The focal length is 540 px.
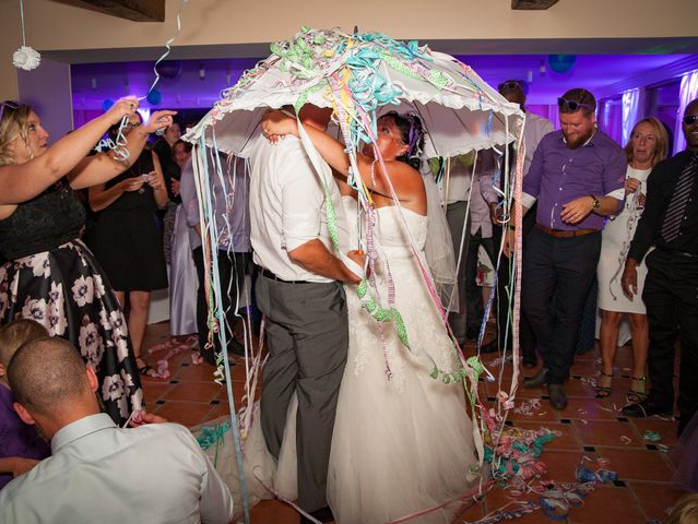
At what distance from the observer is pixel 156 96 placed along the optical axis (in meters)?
8.46

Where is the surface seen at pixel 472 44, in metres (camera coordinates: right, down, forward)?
(0.93, -1.65, 4.13)

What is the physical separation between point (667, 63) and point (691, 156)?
20.6 ft

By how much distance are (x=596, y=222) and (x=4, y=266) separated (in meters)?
2.96

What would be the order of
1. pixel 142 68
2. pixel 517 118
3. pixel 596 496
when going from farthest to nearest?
pixel 142 68 > pixel 596 496 > pixel 517 118

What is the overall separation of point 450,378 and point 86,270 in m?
1.54

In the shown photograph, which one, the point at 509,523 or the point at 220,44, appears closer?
the point at 509,523

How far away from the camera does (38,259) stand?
216cm

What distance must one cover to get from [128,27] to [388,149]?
302 centimetres

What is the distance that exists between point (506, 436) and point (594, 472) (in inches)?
16.7

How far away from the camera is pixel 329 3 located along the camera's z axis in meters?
4.04

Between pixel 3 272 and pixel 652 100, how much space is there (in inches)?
392

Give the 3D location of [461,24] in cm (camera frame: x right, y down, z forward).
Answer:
(82, -174, 398)

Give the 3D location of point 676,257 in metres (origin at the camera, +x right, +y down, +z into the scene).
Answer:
(1.70, -0.03, 2.83)

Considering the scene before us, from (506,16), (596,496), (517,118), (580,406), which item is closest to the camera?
(517,118)

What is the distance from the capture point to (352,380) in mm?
2221

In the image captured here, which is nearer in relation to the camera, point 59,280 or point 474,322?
point 59,280

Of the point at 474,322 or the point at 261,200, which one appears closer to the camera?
the point at 261,200

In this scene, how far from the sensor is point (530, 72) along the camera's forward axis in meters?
8.58

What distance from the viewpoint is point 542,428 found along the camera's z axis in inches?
117

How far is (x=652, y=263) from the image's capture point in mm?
2965

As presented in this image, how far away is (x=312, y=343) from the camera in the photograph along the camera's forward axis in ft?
6.96

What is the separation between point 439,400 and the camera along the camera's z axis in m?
2.35
